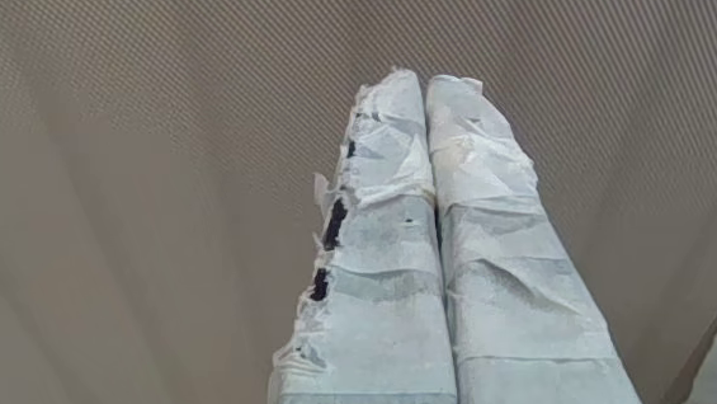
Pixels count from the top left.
Need to know if the surface at (651, 278) is further from the camera than the surface at (268, 24). Write 1 for yes and 0 for no. 1
Need to know if the surface at (713, 165) is further from the camera than the surface at (503, 67). Write 1 for yes and 0 for no. 1
Need to know if the surface at (90, 59) is further from the camera than the surface at (628, 271). Write 1 for yes and 0 for no. 0
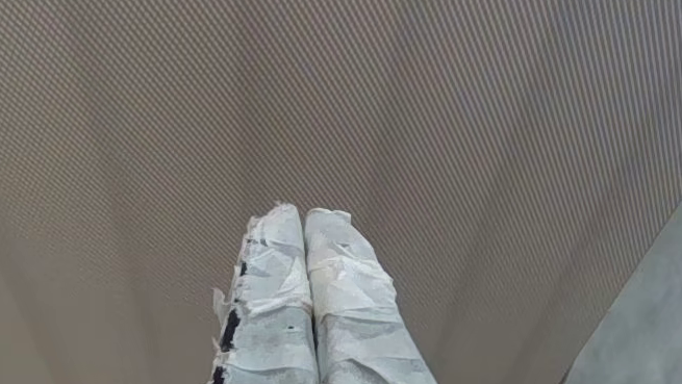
Need to know if the surface at (392, 171) is further from the camera than the surface at (246, 83). Write 1 for yes and 0 for no. 1
Need to know if the surface at (51, 312) is further from the camera than the surface at (114, 176). Write 1 for yes and 0 for no. 1
Need to know if the surface at (643, 324) is further from the camera than the surface at (352, 188). Write 1 for yes and 0 for no. 1
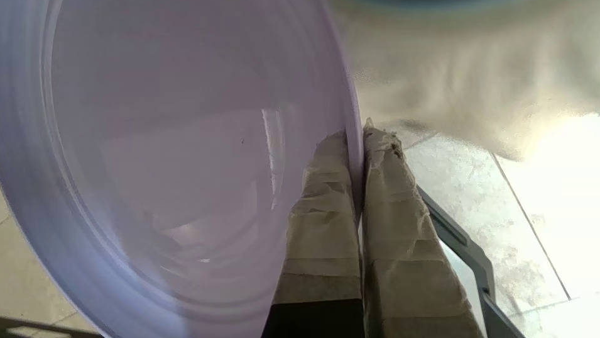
Need to know if the surface at (0, 213) is further from the camera than the surface at (553, 255). Write 1 for yes and 0 for no. 1
Need to know if the surface at (93, 146) is further from the camera than the surface at (441, 48). Write 1 for yes and 0 for no. 1
Need to know if the surface at (550, 247) is further from the camera than the surface at (139, 24). Write 1 for yes and 0 for no. 1
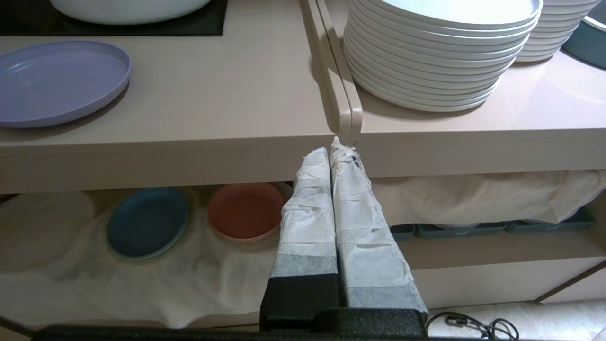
Need to know if the surface at (468, 71) is further from the camera than the surface at (231, 285). Write 1 for yes and 0 for no. 0
Need to know if the surface at (396, 37) is further from the camera than the surface at (583, 69). Write 1 for yes and 0 for no. 0
